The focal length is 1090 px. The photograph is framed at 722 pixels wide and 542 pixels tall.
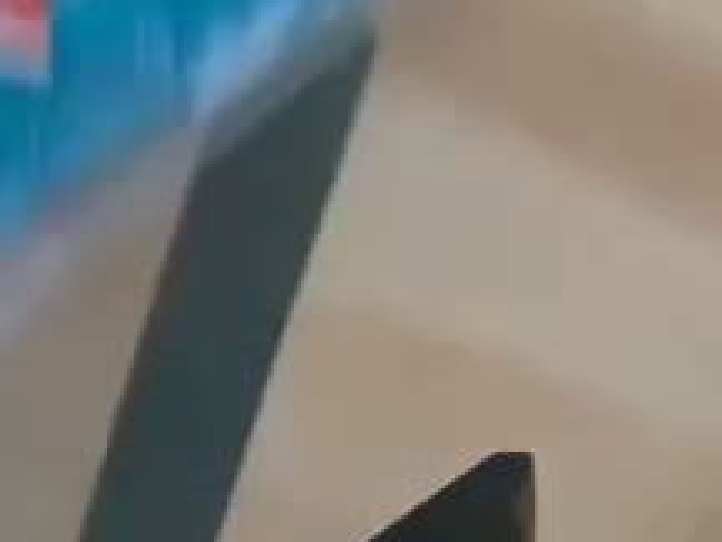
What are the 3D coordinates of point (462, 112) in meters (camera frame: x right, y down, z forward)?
(0.023, -0.034, 0.236)

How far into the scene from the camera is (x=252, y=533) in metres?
0.241

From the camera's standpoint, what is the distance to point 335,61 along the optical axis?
23.4 cm

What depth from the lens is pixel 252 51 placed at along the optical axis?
209mm

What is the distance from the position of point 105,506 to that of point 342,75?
101 mm

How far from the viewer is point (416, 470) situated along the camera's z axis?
24.1 cm

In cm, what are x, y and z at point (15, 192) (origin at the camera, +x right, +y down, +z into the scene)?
(-5.5, -1.3, 20.0)

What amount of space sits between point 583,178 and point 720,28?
0.047 m

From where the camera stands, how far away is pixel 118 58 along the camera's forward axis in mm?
200

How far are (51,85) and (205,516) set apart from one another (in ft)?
0.312

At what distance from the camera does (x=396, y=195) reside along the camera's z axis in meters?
0.236

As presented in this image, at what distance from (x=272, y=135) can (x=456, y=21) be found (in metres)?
0.045

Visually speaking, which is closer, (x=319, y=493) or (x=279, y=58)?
(x=279, y=58)

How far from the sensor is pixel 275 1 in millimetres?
205

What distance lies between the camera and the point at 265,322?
237mm

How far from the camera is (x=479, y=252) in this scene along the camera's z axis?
238mm

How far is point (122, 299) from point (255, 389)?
0.104 ft

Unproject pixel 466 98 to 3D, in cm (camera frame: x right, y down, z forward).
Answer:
(2.3, -3.7, 23.5)
